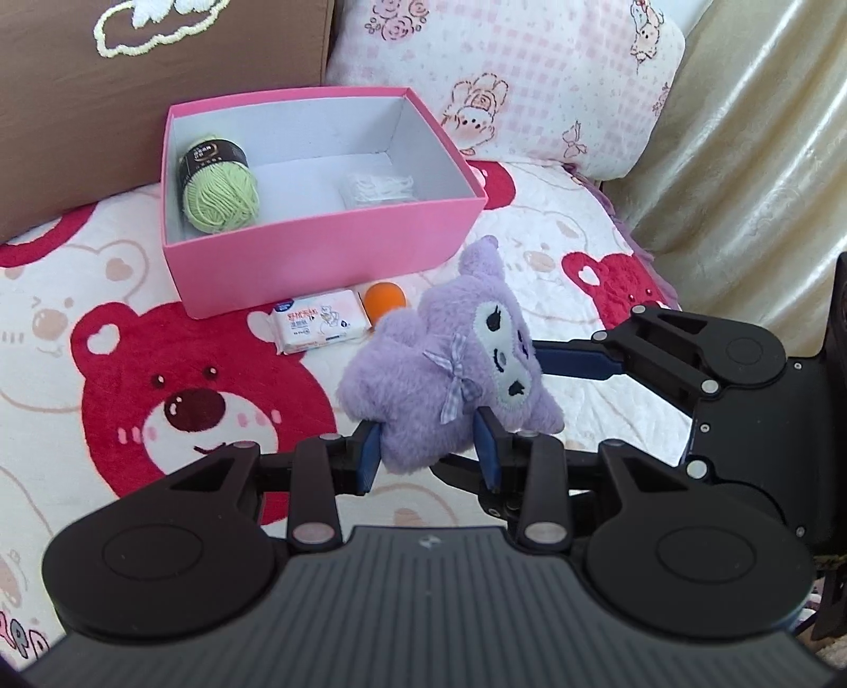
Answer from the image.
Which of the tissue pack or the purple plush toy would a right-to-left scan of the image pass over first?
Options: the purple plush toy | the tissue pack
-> the purple plush toy
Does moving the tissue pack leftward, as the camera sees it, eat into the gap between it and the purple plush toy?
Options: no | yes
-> no
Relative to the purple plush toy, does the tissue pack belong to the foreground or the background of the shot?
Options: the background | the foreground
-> the background
